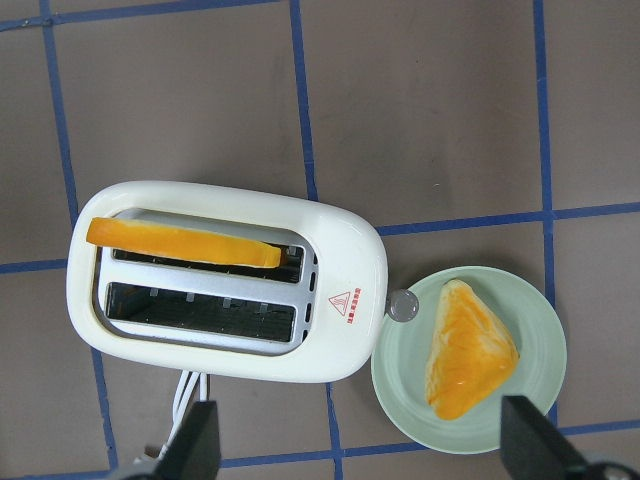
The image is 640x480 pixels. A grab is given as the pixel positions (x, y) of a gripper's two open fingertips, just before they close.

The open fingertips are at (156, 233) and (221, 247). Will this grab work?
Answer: No

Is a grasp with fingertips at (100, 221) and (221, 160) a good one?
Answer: No

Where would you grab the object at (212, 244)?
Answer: [[183, 273], [194, 207]]

